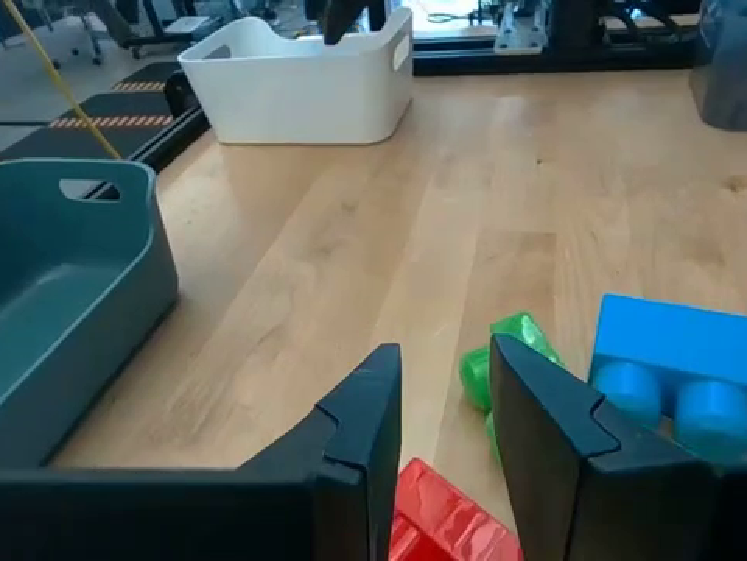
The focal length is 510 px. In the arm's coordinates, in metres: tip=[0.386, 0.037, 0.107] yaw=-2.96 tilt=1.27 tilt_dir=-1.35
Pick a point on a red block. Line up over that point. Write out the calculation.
Red block: pixel (441, 515)
Where the gripper would land: (449, 541)
Error right in the image ~ -0.002 m
Error up in the image ~ 0.009 m
Image right, in the arm's axes = (cos(yaw), sin(yaw)) = (cos(-2.96), sin(-2.96)) = (-0.984, -0.181)
Image up, in the arm's axes = (-sin(yaw), cos(yaw)) = (0.181, -0.984)
Move = error right * image right + error up * image up = -0.002 * (-0.984, -0.181) + 0.009 * (0.181, -0.984) = (0.004, -0.008) m
New position = tip + move = (0.386, 0.037) + (0.004, -0.008) = (0.390, 0.029) m
Length of the move = sqrt(0.004**2 + (-0.008)**2) = 0.009 m
Lined up already (within 0.02 m)? 0.009 < 0.02, so yes
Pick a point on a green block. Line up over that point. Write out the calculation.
Green block: pixel (475, 374)
Where the gripper would land: (449, 541)
Error right in the image ~ 0.016 m
Error up in the image ~ 0.073 m
Image right, in the arm's axes = (cos(yaw), sin(yaw)) = (cos(-2.96), sin(-2.96)) = (-0.984, -0.181)
Image up, in the arm's axes = (-sin(yaw), cos(yaw)) = (0.181, -0.984)
Move = error right * image right + error up * image up = 0.016 * (-0.984, -0.181) + 0.073 * (0.181, -0.984) = (-0.003, -0.075) m
New position = tip + move = (0.386, 0.037) + (-0.003, -0.075) = (0.383, -0.038) m
Length of the move = sqrt((-0.003)**2 + (-0.075)**2) = 0.075 m
Lined up already (within 0.02 m)? 0.075 >= 0.02, so no
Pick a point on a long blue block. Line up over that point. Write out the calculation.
Long blue block: pixel (729, 374)
Where the gripper would land: (449, 541)
Error right in the image ~ 0.112 m
Error up in the image ~ 0.057 m
Image right, in the arm's axes = (cos(yaw), sin(yaw)) = (cos(-2.96), sin(-2.96)) = (-0.984, -0.181)
Image up, in the arm's axes = (-sin(yaw), cos(yaw)) = (0.181, -0.984)
Move = error right * image right + error up * image up = 0.112 * (-0.984, -0.181) + 0.057 * (0.181, -0.984) = (-0.100, -0.076) m
New position = tip + move = (0.386, 0.037) + (-0.100, -0.076) = (0.286, -0.039) m
Length of the move = sqrt((-0.100)**2 + (-0.076)**2) = 0.126 m
Lined up already (within 0.02 m)? 0.126 >= 0.02, so no
